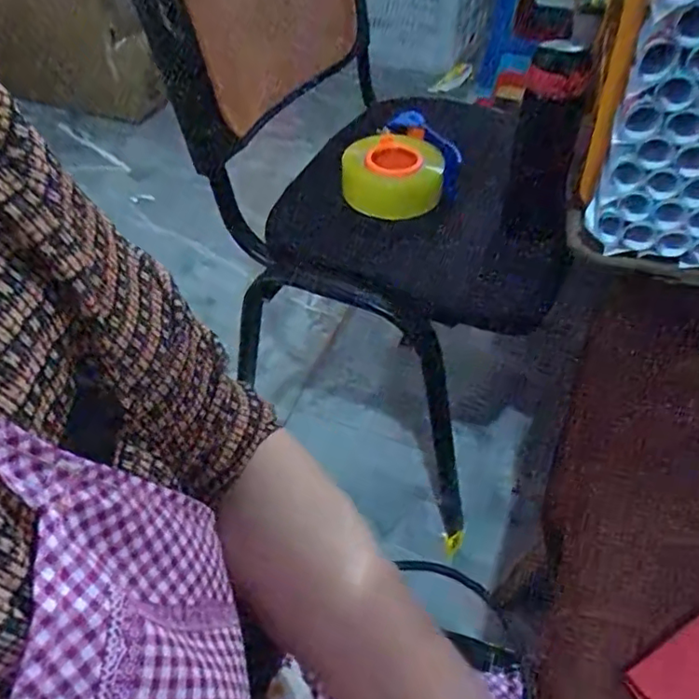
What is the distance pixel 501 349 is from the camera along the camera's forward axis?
84.2cm

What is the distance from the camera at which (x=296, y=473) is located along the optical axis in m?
0.312

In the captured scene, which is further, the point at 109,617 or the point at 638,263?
the point at 638,263

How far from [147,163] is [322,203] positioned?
23.7 centimetres

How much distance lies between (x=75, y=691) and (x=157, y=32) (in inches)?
25.25

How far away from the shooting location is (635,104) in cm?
44.9

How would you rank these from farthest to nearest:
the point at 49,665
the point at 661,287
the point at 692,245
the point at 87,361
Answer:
the point at 661,287
the point at 692,245
the point at 87,361
the point at 49,665

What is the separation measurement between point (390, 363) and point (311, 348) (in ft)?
0.731

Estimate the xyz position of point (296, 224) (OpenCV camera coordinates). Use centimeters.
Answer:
(-7.9, -18.7, 87.3)

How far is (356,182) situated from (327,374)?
46.5 centimetres

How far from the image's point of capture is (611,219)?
52.0cm

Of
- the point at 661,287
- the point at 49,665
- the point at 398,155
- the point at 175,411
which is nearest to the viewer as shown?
the point at 49,665

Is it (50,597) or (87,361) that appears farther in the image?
(87,361)

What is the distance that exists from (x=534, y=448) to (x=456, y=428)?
135 mm

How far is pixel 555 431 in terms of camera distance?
2.894 ft

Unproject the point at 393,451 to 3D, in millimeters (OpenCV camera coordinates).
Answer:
(75, 174, 994)

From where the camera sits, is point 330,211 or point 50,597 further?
point 330,211

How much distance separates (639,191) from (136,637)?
1.594 feet

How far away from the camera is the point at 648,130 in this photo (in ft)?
1.495

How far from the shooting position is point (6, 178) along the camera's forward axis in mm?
183

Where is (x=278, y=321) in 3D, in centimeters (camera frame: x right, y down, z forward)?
(-15.5, -6.2, 126.8)

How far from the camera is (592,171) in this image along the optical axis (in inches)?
20.97

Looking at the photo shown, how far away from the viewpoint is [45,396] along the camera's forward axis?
0.644ft
